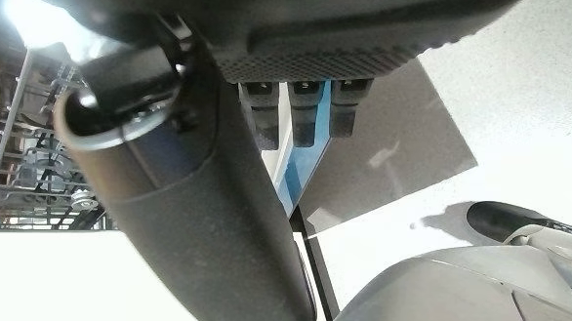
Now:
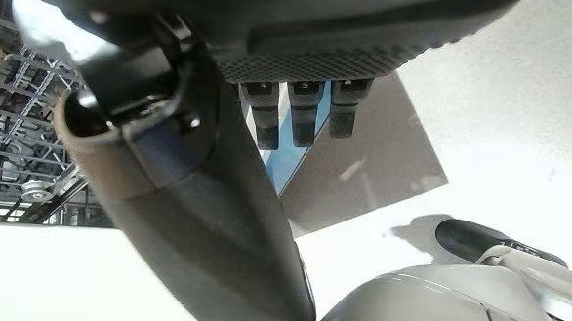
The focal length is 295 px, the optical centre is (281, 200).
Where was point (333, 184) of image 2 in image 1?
[357, 174]
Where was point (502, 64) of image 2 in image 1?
[527, 37]
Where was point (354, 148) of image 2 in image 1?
[376, 137]
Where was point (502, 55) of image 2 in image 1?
[526, 27]
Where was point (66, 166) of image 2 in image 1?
hidden
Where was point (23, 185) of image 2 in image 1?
[72, 196]
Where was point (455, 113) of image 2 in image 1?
[480, 92]
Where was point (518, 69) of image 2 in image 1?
[545, 41]
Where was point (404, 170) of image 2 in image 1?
[430, 154]
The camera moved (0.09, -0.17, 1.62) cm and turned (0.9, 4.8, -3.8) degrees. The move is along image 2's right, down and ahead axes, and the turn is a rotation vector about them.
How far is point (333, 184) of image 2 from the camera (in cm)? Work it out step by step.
Match in image 1: (357, 174)
Lens distortion: small
Corrected for the turn = (357, 174) rotated by (-0.9, -4.8, 3.8) degrees = (332, 183)
Disparity in x = 332 - 333 = -1 px, too small to triangulate
Depth ≈ 76.1 cm
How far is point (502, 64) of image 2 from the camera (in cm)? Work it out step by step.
Match in image 1: (527, 37)
Lens distortion: small
Corrected for the turn = (527, 37) rotated by (-0.9, -4.8, 3.8) degrees = (495, 68)
Disparity in x = 495 - 502 = -7 px, too small to triangulate
Depth ≈ 58.8 cm
